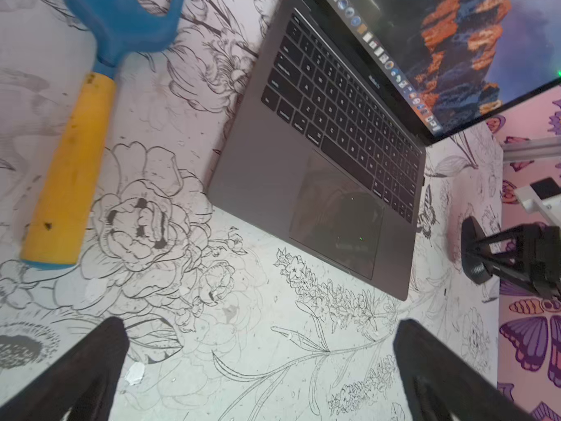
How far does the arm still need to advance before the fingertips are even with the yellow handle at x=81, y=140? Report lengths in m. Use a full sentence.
In the gripper's forward direction, the gap from the tips to the yellow handle at x=81, y=140 measures 0.081 meters.
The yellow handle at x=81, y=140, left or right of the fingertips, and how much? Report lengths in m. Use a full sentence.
For the fingers to line up with the yellow handle at x=81, y=140, the hand should shift 0.098 meters to the left.
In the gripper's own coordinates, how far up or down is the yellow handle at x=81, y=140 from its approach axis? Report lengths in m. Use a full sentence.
Seen from the wrist camera, the yellow handle at x=81, y=140 sits off the gripper axis vertically, at 0.037 meters up.
